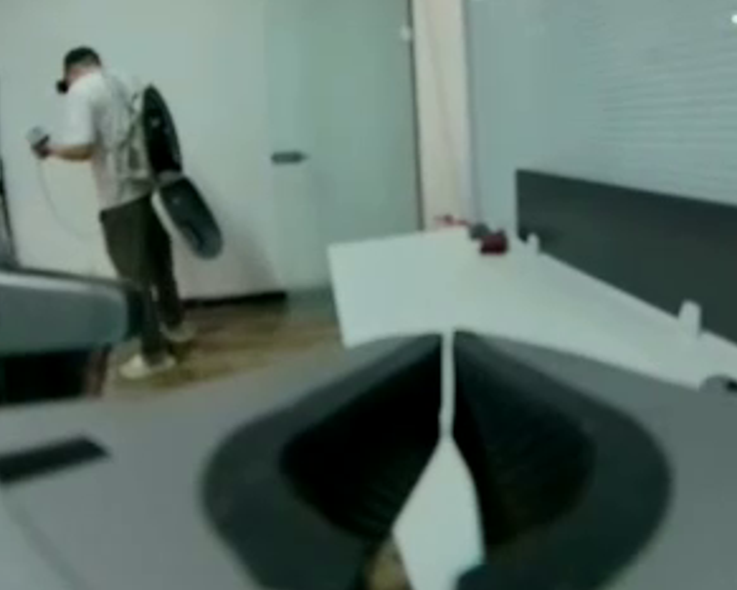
The distance between the lens and the spot at (707, 54) is 1.3 ft.
The distance between the lens and the spot at (201, 315) is 8.9 ft.
The distance between the lens and the spot at (135, 3) is 6.1 ft.
The distance between the lens and the spot at (365, 13) is 6.2 ft.
